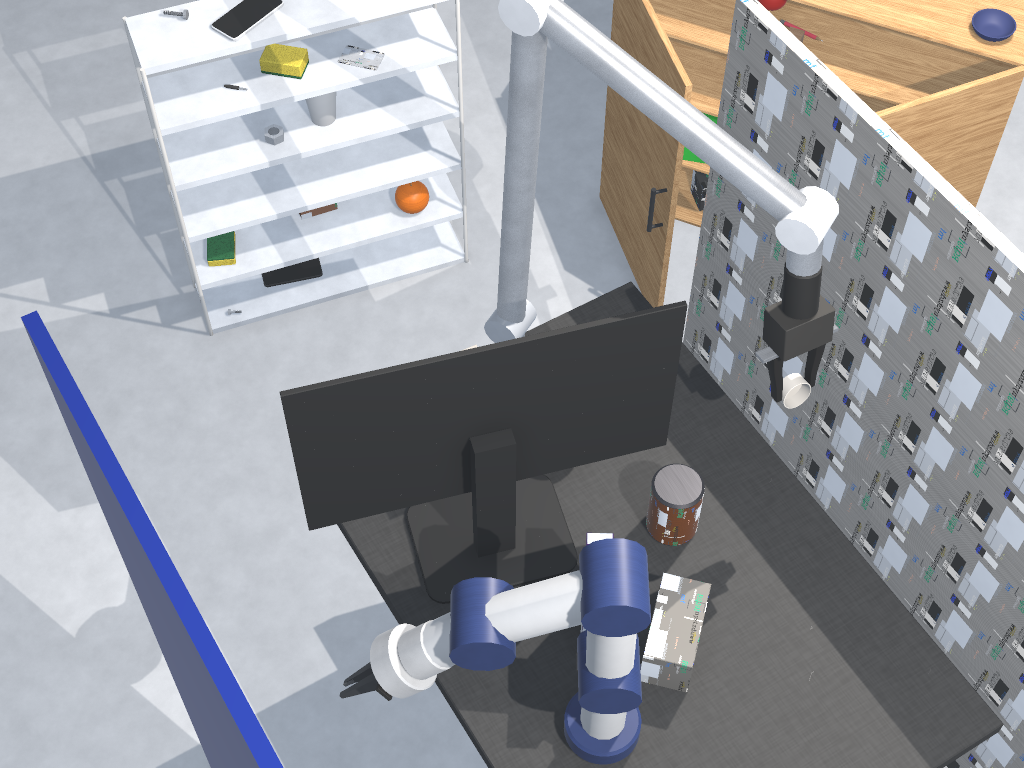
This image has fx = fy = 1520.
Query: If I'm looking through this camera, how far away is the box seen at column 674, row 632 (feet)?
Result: 6.6 feet.
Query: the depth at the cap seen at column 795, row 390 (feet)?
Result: 6.7 feet.
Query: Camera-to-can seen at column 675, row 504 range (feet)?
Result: 6.8 feet.
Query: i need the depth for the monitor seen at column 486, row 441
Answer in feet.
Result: 6.4 feet.
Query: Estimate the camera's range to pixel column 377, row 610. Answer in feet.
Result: 10.3 feet.
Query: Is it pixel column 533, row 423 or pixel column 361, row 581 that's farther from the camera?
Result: Pixel column 361, row 581.
